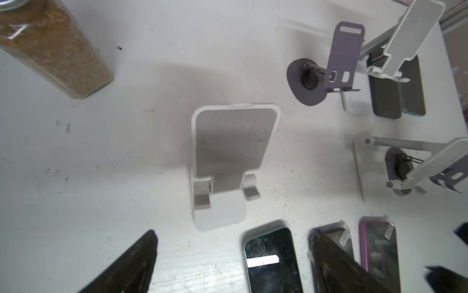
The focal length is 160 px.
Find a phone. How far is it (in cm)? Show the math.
Position in the image: (273, 276)
Opposite edges: (246, 268), (296, 258)
Apparent size = √((296 - 246)² + (268 - 258)²) = 51 px
Real size ≈ 7.0 cm
Distance from the camera = focal length · real size / apparent size = 160 · 7.0 / 51 = 22.0 cm
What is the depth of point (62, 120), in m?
0.183
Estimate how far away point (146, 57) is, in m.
0.221
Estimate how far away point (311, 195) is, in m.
0.257
